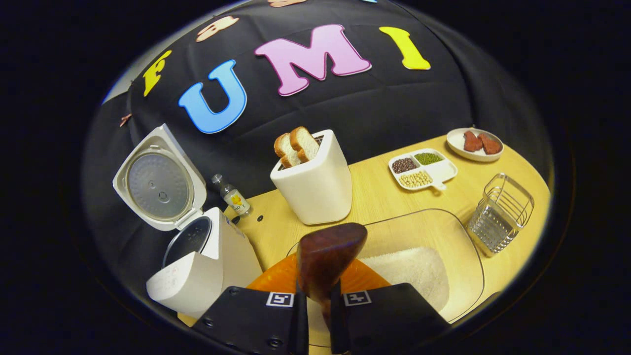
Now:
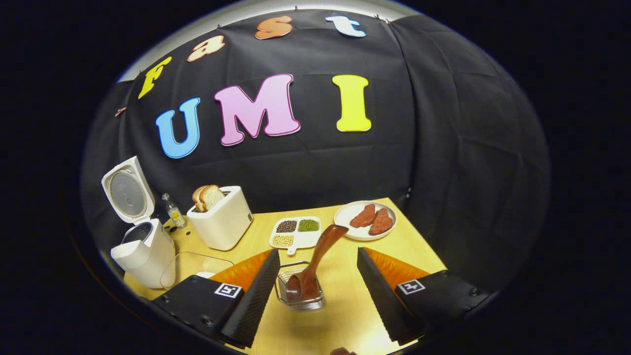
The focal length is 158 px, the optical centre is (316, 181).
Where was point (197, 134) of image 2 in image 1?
[243, 94]
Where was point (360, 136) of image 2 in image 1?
[423, 74]
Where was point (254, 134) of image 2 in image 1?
[321, 76]
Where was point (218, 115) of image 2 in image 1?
[267, 68]
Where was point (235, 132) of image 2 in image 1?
[296, 78]
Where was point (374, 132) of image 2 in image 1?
[432, 71]
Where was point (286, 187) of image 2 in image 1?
[374, 131]
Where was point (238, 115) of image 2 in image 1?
[294, 62]
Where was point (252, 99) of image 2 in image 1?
[307, 46]
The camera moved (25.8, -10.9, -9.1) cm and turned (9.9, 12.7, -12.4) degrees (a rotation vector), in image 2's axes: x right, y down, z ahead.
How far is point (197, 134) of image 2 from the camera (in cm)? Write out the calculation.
In image 1: (243, 94)
Lens distortion: too large to triangulate
Depth ≈ 56.4 cm
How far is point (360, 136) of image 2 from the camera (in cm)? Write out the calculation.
In image 1: (423, 74)
Lens distortion: too large to triangulate
Depth ≈ 66.6 cm
